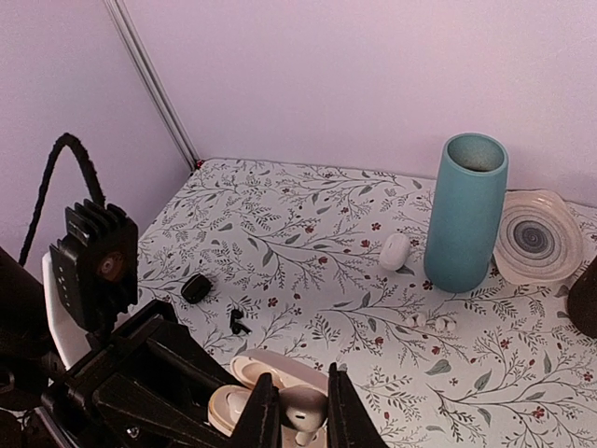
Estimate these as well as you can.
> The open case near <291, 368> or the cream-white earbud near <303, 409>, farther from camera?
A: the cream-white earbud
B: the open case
B
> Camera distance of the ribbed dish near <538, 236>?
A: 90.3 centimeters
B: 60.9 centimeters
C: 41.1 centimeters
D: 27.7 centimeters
C
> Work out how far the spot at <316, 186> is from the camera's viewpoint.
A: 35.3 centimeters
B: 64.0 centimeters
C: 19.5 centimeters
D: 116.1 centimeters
B
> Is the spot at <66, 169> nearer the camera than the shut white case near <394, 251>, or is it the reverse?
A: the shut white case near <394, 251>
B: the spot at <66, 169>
A
